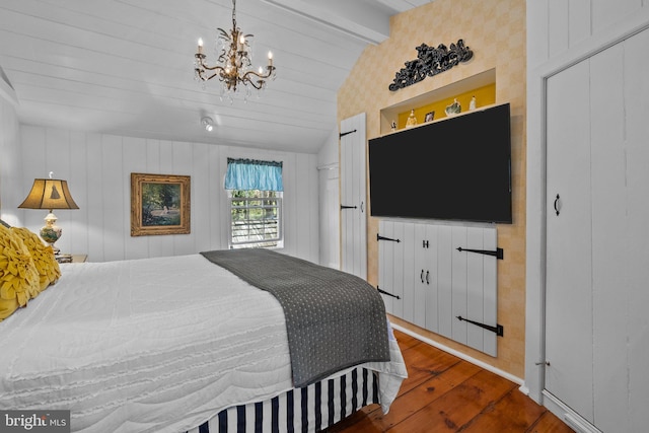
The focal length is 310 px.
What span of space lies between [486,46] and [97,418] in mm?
3059

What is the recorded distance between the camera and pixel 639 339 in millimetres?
1375

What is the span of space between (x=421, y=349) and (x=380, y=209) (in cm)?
138

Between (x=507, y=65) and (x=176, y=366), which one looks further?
(x=507, y=65)

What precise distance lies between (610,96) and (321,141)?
3940mm

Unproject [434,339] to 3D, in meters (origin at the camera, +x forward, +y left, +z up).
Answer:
(2.81, -0.99, -1.10)

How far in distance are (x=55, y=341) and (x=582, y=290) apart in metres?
2.38

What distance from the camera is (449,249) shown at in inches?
104

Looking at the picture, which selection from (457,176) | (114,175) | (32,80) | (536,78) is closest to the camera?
(536,78)

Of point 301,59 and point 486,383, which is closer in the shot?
point 486,383

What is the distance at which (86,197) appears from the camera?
12.2 feet

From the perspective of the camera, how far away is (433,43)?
2.77m

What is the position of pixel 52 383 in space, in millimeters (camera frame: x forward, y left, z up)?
(987, 857, -526)

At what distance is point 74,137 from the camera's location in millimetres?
3662

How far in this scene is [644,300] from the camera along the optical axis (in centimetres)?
135

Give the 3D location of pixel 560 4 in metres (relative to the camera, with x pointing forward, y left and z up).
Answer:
(1.77, -1.33, 1.20)

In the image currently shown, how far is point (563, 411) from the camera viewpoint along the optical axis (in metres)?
1.78

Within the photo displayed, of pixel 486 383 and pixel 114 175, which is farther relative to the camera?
pixel 114 175

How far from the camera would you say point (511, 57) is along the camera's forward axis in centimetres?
220

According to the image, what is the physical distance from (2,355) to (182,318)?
0.52 metres

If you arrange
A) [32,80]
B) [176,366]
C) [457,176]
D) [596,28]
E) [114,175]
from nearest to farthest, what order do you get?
1. [176,366]
2. [596,28]
3. [457,176]
4. [32,80]
5. [114,175]

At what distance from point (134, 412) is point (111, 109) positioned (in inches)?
138

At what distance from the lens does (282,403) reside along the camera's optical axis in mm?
1466
